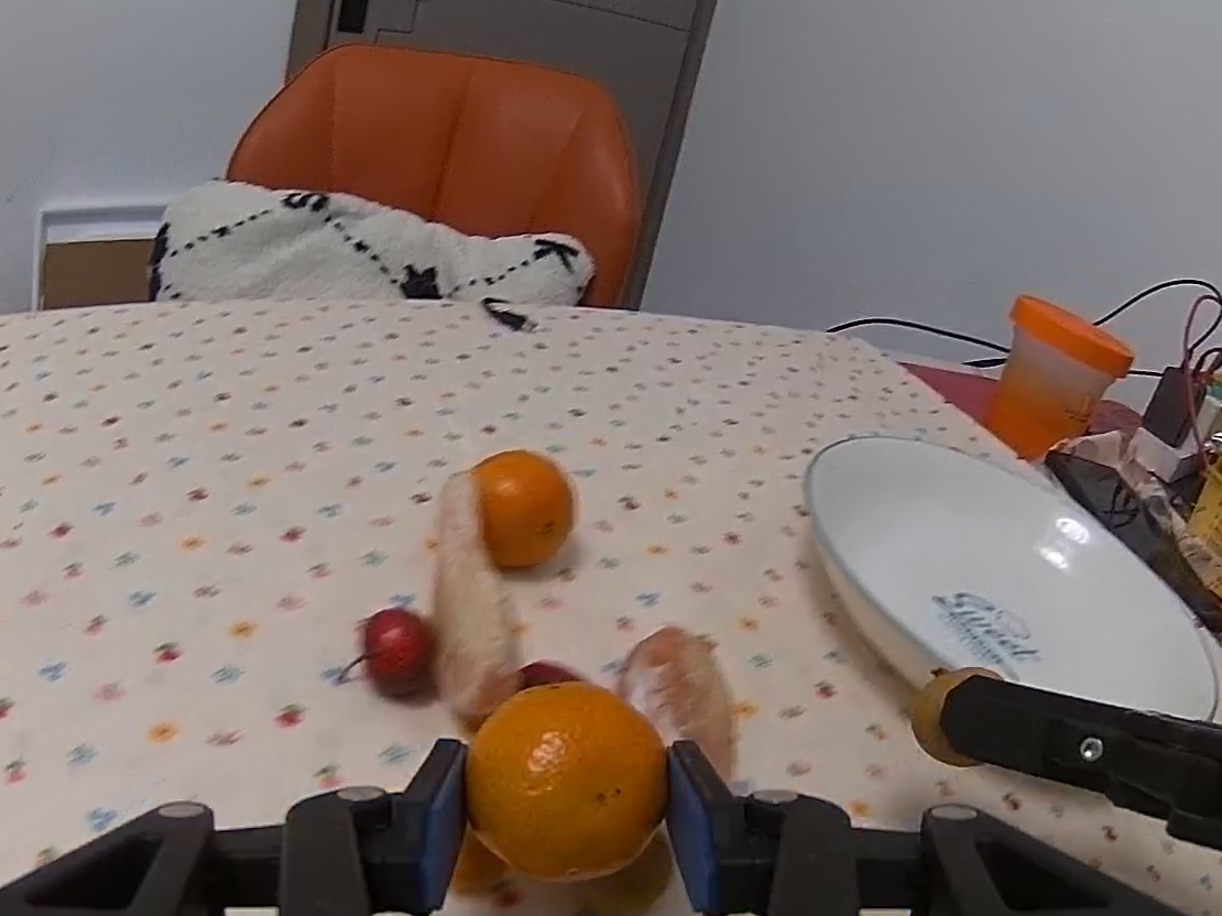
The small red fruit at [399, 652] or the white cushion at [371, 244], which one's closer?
the small red fruit

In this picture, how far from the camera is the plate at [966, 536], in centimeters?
37.4 cm

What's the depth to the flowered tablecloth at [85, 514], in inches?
10.7 in

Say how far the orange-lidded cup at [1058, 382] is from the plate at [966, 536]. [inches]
9.2 in

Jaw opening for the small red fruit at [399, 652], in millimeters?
21 mm

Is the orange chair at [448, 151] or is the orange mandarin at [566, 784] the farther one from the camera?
the orange chair

